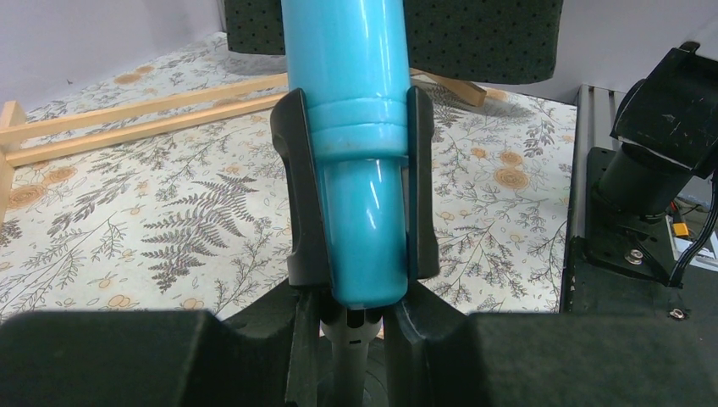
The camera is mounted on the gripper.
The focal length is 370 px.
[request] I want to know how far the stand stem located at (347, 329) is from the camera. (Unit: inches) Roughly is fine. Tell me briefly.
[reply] Depth: 4 in.
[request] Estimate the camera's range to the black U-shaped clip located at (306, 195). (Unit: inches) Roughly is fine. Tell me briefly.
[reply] I'd estimate 4 in.
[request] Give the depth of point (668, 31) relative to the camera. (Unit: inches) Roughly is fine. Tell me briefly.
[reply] 21 in.
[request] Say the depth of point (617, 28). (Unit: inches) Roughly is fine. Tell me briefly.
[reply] It's roughly 22 in from the lens.
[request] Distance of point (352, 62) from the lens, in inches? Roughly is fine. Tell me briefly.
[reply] That's 4 in.
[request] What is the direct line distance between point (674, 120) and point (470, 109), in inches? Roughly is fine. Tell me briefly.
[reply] Best guess: 11 in.
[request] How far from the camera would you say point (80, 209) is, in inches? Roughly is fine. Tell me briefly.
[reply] Close to 14 in.
